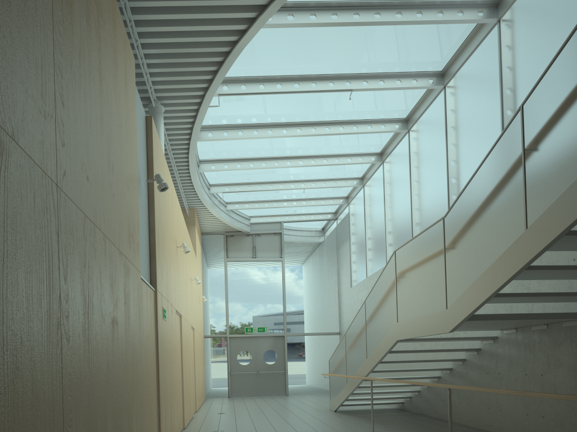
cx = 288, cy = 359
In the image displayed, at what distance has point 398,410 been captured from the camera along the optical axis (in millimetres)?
10702

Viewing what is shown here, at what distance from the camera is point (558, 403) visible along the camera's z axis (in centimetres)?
571

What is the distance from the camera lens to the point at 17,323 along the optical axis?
1875 mm

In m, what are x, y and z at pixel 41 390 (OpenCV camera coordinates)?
(-1.08, 0.14, 2.10)

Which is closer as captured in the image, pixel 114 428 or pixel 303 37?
pixel 114 428

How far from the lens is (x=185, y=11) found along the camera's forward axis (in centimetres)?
560

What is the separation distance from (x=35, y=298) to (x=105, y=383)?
1193mm

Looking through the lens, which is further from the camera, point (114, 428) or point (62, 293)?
point (114, 428)

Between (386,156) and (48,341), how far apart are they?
11027 mm

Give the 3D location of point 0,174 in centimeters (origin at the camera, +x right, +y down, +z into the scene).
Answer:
(-107, -69, 177)

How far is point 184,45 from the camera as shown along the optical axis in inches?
245

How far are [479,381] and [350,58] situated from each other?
5561 millimetres

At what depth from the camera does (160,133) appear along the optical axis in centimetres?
742

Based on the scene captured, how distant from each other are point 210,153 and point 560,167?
9.02 metres

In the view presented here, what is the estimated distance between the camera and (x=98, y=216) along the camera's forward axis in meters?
3.12

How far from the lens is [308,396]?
15.8 meters

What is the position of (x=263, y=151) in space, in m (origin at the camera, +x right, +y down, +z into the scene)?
(-0.57, -4.80, 11.06)

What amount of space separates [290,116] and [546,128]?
22.9 ft

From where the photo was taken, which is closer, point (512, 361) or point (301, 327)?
point (512, 361)

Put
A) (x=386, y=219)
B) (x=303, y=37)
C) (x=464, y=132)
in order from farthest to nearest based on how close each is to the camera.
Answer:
(x=386, y=219), (x=464, y=132), (x=303, y=37)

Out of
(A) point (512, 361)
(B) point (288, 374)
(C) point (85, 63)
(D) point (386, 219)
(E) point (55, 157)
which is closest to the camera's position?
(E) point (55, 157)

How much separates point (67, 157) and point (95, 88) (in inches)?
36.9

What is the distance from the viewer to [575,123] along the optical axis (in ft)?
10.5
